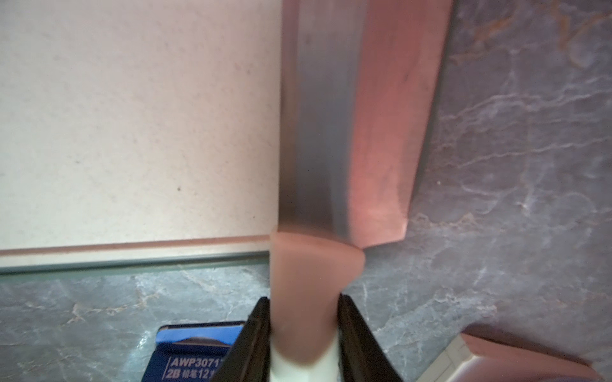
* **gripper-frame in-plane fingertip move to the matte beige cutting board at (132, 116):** left: 5.3 centimeters and up: 7.7 centimeters
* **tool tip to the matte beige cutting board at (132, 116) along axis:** 0.5 centimeters
